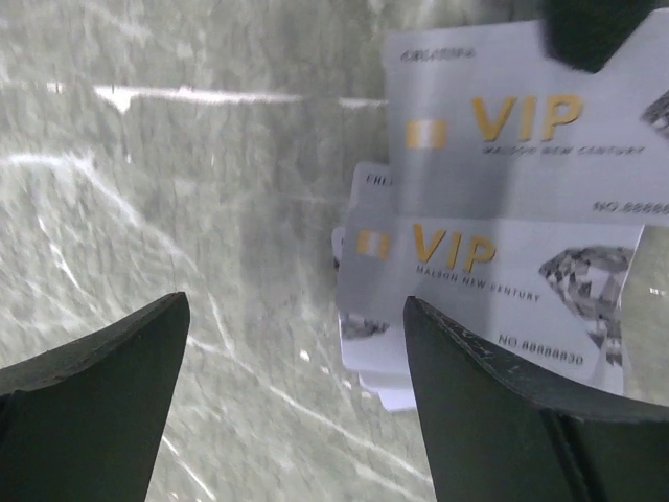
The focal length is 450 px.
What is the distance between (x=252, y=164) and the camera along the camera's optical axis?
177 mm

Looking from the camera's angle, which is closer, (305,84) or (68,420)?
(68,420)

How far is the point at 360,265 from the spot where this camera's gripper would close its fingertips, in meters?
0.028

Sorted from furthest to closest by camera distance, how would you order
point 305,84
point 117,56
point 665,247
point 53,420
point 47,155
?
point 47,155 → point 117,56 → point 305,84 → point 665,247 → point 53,420

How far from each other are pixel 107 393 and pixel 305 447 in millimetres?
126

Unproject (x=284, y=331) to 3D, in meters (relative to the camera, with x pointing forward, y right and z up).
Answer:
(0.188, -0.021, -0.033)

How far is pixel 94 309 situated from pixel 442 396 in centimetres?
18.9

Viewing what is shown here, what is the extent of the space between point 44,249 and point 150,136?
3.75 inches

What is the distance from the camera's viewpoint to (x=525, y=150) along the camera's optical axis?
0.422ft

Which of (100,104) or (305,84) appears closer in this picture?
(305,84)

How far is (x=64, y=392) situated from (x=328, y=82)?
0.127 meters

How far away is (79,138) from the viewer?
0.668 feet

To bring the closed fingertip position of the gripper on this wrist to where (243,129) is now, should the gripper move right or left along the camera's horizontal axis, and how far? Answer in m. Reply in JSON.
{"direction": "left", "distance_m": 0.023}

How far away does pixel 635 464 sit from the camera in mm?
50

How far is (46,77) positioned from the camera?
0.203m

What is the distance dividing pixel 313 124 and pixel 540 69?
77mm

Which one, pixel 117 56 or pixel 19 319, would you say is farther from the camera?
pixel 19 319

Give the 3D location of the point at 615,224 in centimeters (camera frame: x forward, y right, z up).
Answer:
(13.1, 7.9, 0.8)

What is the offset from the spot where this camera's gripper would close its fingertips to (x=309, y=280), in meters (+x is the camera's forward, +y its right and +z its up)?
(0.030, 0.003, 0.007)

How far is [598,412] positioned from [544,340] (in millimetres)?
87

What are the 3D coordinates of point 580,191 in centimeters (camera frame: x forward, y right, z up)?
(13.0, 6.9, 1.7)

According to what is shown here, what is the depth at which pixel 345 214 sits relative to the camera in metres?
0.168

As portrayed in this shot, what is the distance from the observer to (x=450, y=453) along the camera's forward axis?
10.2cm

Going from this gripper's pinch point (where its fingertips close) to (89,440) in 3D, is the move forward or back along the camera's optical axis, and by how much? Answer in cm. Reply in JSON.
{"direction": "back", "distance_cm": 6.5}

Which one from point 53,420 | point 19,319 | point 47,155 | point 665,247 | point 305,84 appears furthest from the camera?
point 19,319

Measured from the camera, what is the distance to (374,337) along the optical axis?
0.164 meters

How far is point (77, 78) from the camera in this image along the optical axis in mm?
197
